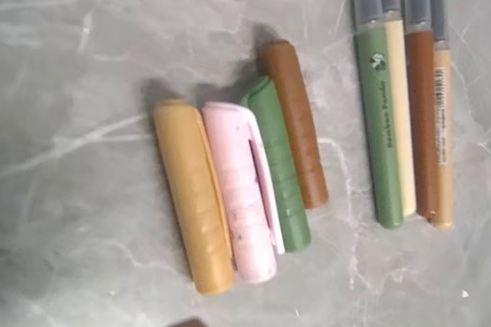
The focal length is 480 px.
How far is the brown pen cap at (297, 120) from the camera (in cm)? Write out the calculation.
Actual size ~ 5.8 cm
Opposite edges: (273, 41), (323, 204)
Size in the image = sqrt((323 - 273)**2 + (204 - 41)**2) = 170 px
Distance from the camera = focal length * actual size / size in the image = 480 * 5.8 / 170 = 16.4 cm
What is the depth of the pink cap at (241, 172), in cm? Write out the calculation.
Actual size ~ 5.7 cm
Opposite edges: (227, 103), (265, 280)
Size in the image = sqrt((265 - 227)**2 + (280 - 103)**2) = 181 px
Distance from the camera = focal length * actual size / size in the image = 480 * 5.7 / 181 = 15.1 cm
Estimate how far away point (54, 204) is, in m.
0.132
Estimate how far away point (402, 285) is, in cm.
22.4
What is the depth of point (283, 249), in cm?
16.6
